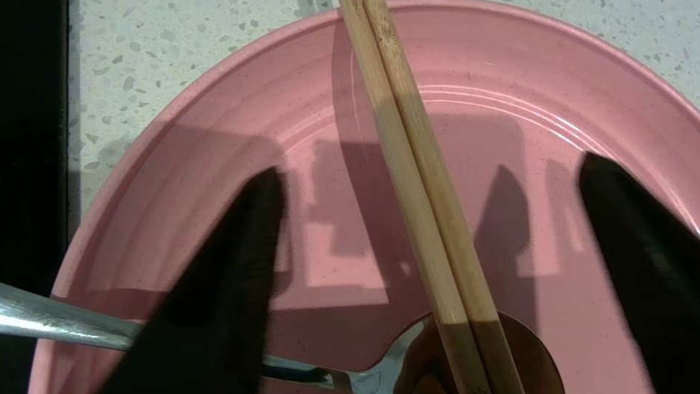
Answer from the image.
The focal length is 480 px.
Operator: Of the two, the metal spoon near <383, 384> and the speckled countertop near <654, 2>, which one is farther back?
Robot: The speckled countertop
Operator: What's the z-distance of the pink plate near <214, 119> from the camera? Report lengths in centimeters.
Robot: 12.8cm
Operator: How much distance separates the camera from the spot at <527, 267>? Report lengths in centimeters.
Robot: 14.7cm
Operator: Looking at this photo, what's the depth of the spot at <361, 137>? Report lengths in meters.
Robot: 0.148m
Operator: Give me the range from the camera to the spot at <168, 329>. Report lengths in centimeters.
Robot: 7.5cm
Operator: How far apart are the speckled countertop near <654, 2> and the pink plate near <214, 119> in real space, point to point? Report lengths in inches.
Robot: 7.3in
